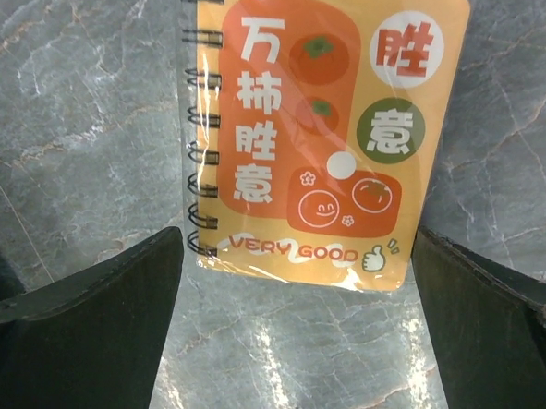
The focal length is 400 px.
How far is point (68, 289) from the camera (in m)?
0.09
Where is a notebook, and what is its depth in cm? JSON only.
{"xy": [328, 51], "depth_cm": 11.7}
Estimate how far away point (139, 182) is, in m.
0.16
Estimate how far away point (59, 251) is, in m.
0.18
